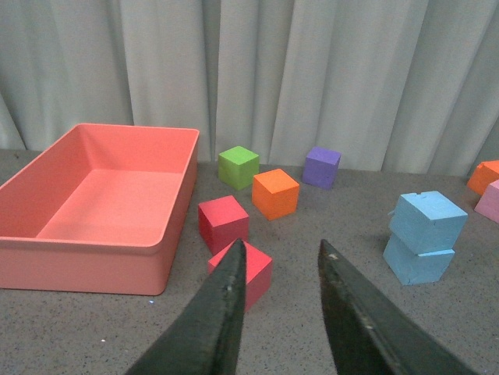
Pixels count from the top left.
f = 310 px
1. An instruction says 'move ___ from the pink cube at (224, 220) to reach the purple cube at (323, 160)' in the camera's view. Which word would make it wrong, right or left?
left
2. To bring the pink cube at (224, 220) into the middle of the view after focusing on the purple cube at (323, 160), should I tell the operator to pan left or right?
left
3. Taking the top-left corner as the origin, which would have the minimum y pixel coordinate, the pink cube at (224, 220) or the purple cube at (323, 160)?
the purple cube
